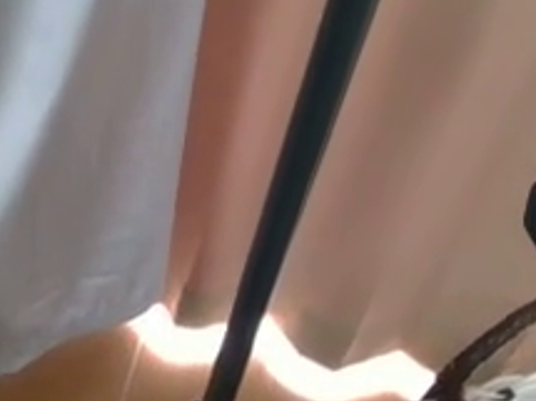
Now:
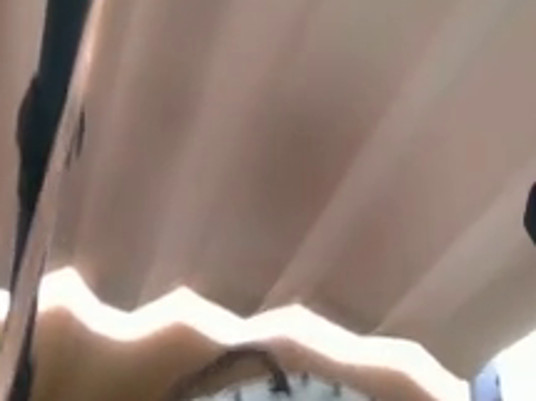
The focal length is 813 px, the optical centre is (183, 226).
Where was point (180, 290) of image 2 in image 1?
[395, 353]
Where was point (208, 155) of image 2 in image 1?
[454, 158]
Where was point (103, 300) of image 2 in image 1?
[304, 352]
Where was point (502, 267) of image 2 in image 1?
out of view
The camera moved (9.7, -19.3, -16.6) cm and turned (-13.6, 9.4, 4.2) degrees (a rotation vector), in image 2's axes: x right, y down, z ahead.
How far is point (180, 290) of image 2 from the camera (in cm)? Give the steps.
Same point in image 1: (395, 353)
Lens distortion: small
With the camera's turn undone = (395, 353) rotated by (13.6, -9.4, -4.2) degrees = (257, 147)
Parallax in y = 147 - 290 = -143 px
Pixels from centre = 147 - 226 = -79 px
Depth = (focal length * move down - pixels from centre * move ahead) / parallax = (813 * (-19.3) - (-79) * (-16.6)) / (-143) = (-15690.9 - 1311.4) / (-143) = -17002.3 / (-143) = 118.9 cm
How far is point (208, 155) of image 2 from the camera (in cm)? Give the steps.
Same point in image 1: (454, 158)
Lens distortion: small
With the camera's turn undone = (454, 158) rotated by (13.6, -9.4, -4.2) degrees = (309, -53)
Parallax in y = -53 - 155 = -208 px
Pixels from centre = -53 - 226 = -279 px
Depth = (focal length * move down - pixels from centre * move ahead) / parallax = (813 * (-19.3) - (-279) * (-16.6)) / (-208) = (-15690.9 - 4631.4) / (-208) = -20322.3 / (-208) = 97.7 cm
